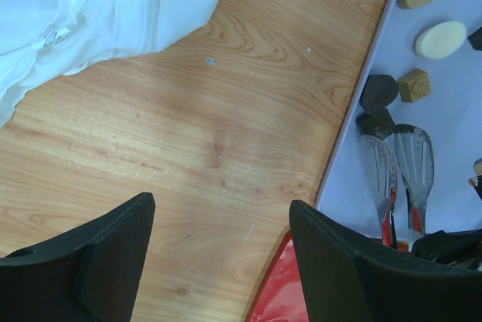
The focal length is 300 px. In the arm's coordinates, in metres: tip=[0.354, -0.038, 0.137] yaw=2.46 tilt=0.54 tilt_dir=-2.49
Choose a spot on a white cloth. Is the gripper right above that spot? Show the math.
White cloth: at (7, 44)
Going straight down, the gripper lands at: (203, 140)
Offset right in the image ≈ -0.138 m
Offset up in the image ≈ 0.078 m
Image right, in the arm's axes = (cos(yaw), sin(yaw)) = (cos(2.46), sin(2.46)) = (-0.777, 0.630)
Image up, in the arm's axes = (-sin(yaw), cos(yaw)) = (-0.630, -0.777)
Move = offset right × image right + offset up × image up = -0.138 × (-0.777, 0.630) + 0.078 × (-0.630, -0.777) = (0.058, -0.148) m
Target = tip + move = (0.354, -0.038) + (0.058, -0.148) = (0.412, -0.186) m
Distance to move = √(0.058² + (-0.148)²) = 0.159 m
Lined up (within 0.02 m)? 0.159 ≥ 0.02, so no
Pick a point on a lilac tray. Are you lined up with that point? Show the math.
Lilac tray: at (461, 114)
Going straight down, the gripper lands at: (203, 140)
Offset right in the image ≈ 0.252 m
Offset up in the image ≈ 0.024 m
Image right, in the arm's axes = (cos(yaw), sin(yaw)) = (cos(2.46), sin(2.46)) = (-0.777, 0.630)
Image up, in the arm's axes = (-sin(yaw), cos(yaw)) = (-0.630, -0.777)
Move = offset right × image right + offset up × image up = 0.252 × (-0.777, 0.630) + 0.024 × (-0.630, -0.777) = (-0.211, 0.140) m
Target = tip + move = (0.354, -0.038) + (-0.211, 0.140) = (0.143, 0.102) m
Distance to move = √((-0.211)² + 0.140²) = 0.253 m
Lined up (within 0.02 m)? 0.253 ≥ 0.02, so no
